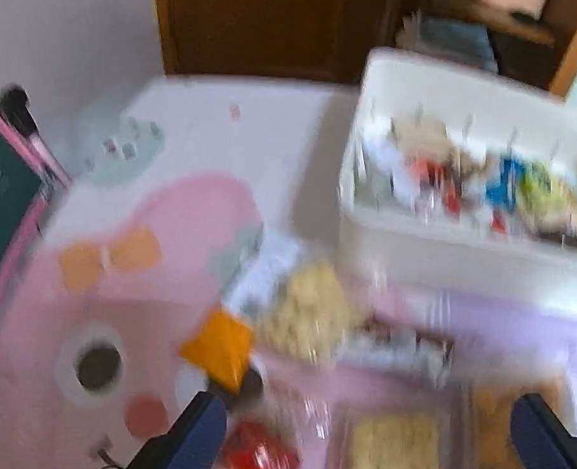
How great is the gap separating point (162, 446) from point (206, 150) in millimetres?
367

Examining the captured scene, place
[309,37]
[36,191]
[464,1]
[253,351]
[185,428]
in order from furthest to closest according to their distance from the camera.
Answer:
[309,37], [464,1], [36,191], [253,351], [185,428]

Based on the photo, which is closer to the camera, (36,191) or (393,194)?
(393,194)

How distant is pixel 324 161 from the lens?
0.399m

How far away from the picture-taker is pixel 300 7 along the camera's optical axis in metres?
1.239

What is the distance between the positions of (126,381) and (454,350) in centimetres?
24.7

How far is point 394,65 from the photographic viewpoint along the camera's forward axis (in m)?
0.387

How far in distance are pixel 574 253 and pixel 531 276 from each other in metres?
0.078

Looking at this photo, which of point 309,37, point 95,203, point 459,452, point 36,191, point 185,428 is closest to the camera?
point 185,428

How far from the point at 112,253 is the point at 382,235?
23.9cm

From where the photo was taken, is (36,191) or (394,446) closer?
(394,446)

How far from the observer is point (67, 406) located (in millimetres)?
247

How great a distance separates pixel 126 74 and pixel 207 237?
1.234 m

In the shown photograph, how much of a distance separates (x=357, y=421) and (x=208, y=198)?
243 millimetres

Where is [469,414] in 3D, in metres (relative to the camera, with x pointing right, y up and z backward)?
(0.111, -0.112, -0.206)

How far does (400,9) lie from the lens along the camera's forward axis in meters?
1.162

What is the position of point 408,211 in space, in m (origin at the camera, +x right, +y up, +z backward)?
(0.091, 0.018, -0.289)

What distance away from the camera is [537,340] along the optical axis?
0.872 ft

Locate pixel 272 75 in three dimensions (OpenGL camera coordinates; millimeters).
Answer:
(-85, 637, -1486)

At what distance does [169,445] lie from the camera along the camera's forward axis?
8.2 centimetres

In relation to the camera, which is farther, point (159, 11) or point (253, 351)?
point (159, 11)

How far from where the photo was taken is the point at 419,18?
1.106 m

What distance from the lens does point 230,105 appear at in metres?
0.471
